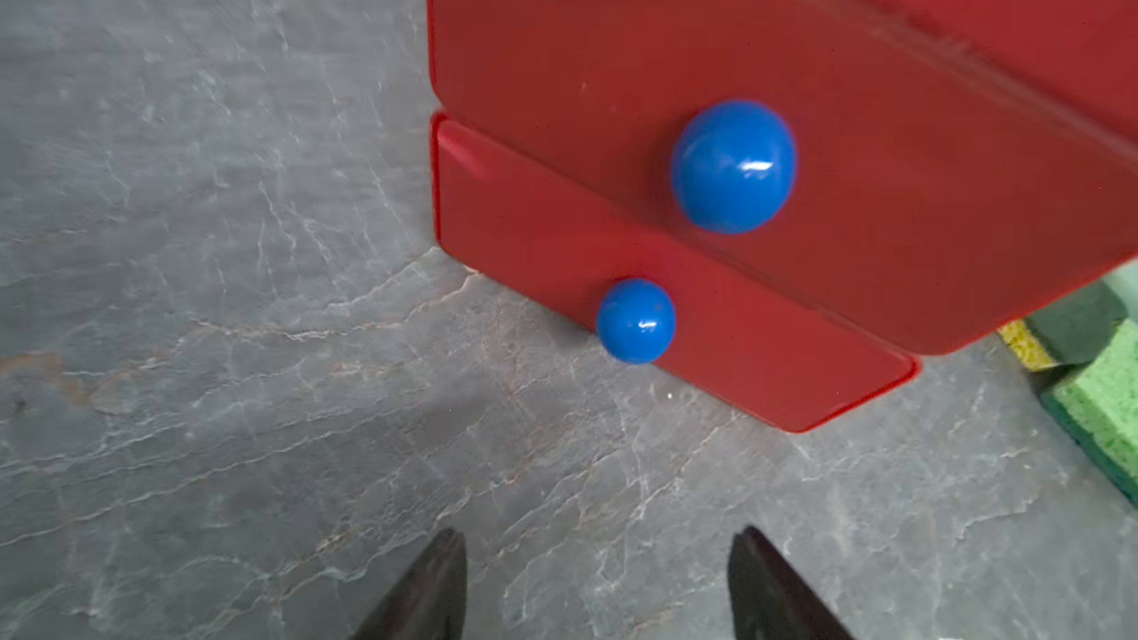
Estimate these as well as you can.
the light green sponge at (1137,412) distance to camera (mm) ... 262
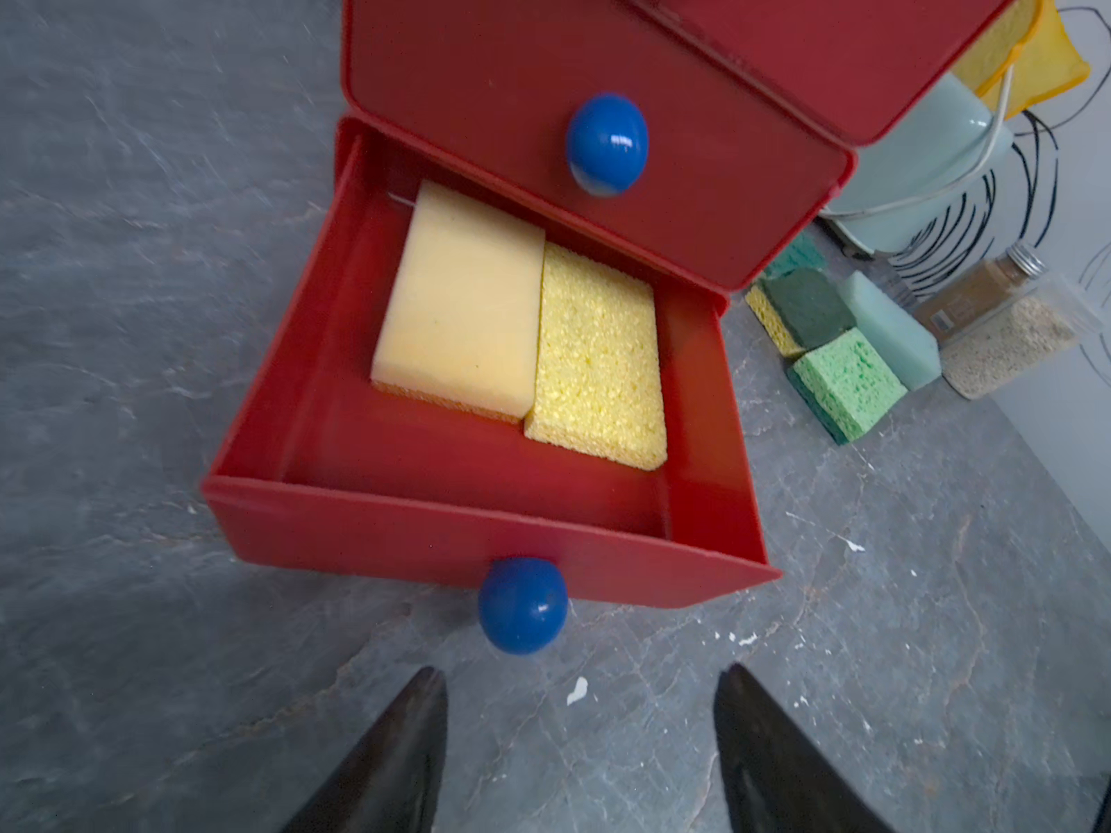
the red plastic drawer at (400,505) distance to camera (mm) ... 123
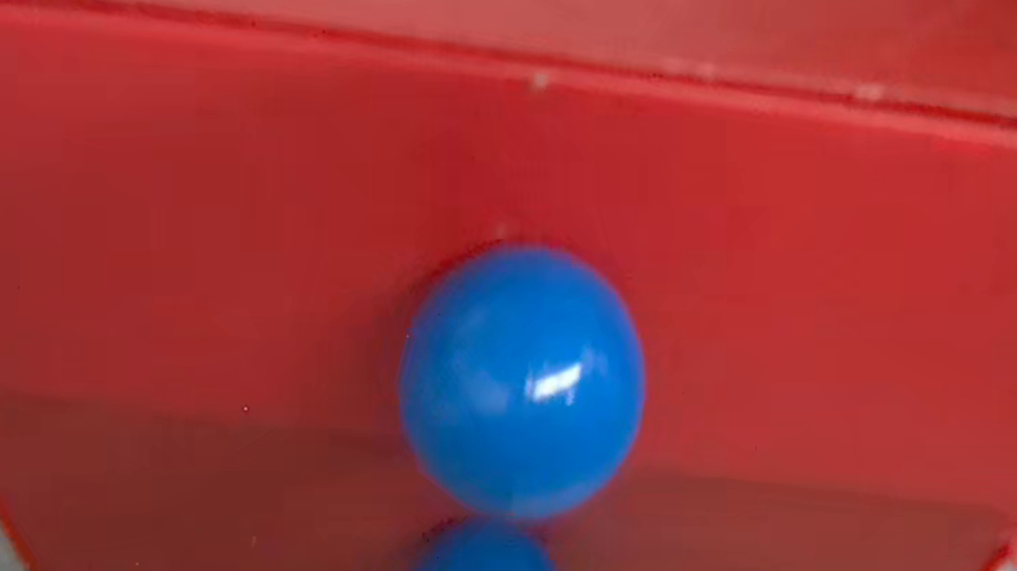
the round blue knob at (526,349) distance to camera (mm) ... 106
